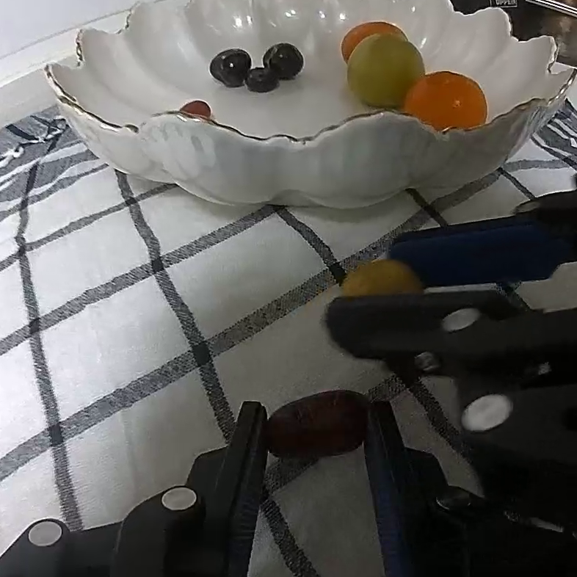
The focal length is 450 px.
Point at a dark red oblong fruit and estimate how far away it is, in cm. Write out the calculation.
Position in the image: (329, 422)
Opposite edges: (314, 394), (321, 456)
Size in pixels = √((321 − 314)² + (456 − 394)²) = 62 px
True size ≈ 1.8 cm
Distance from the camera = focal length × true size ÷ size in pixels = 450 × 1.8 ÷ 62 = 13.1 cm
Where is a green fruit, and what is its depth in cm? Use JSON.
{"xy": [387, 64], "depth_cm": 23.5}
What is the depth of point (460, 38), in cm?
26.8
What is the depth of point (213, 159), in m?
0.141
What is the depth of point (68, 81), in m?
0.187
